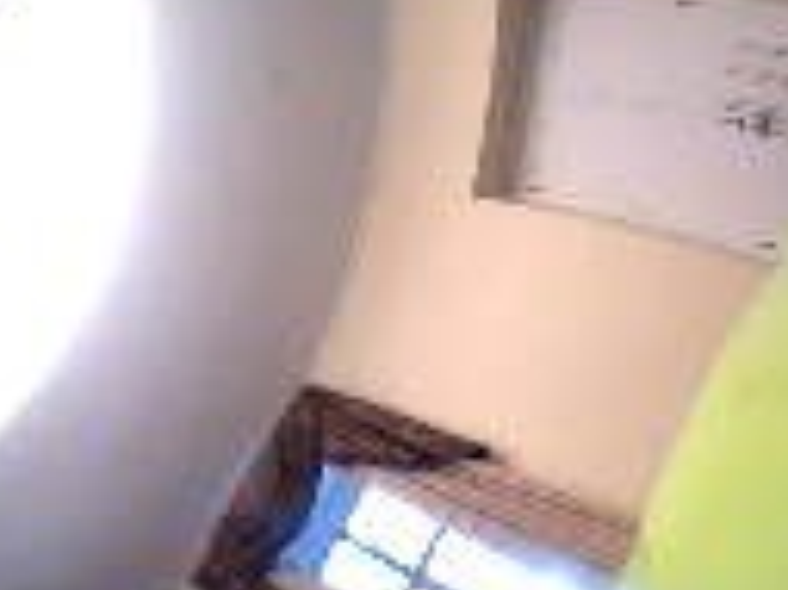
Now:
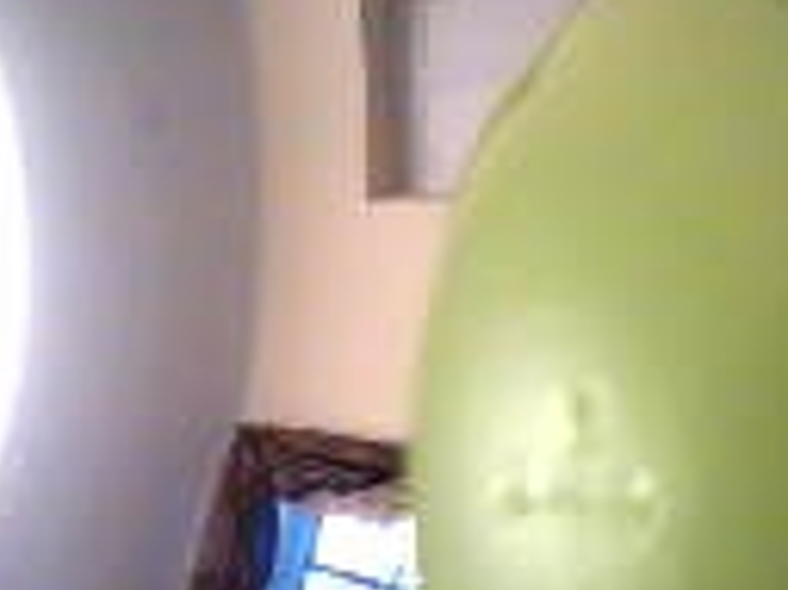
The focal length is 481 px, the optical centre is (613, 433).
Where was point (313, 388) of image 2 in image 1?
[384, 365]
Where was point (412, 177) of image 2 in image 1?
[522, 181]
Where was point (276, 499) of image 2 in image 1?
[322, 461]
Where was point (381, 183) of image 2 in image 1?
[490, 183]
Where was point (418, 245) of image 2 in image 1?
[517, 248]
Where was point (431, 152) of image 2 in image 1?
[546, 160]
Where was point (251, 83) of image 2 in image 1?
[384, 64]
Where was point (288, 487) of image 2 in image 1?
[337, 452]
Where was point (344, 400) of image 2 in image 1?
[412, 383]
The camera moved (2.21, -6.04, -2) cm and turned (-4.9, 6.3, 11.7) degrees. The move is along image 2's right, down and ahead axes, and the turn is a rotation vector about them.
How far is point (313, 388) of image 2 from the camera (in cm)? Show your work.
Match in image 1: (384, 365)
Lens distortion: too large to triangulate
Estimated depth ≈ 285.4 cm
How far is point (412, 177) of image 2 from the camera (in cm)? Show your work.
Match in image 1: (522, 181)
Lens distortion: too large to triangulate
Estimated depth ≈ 272.3 cm
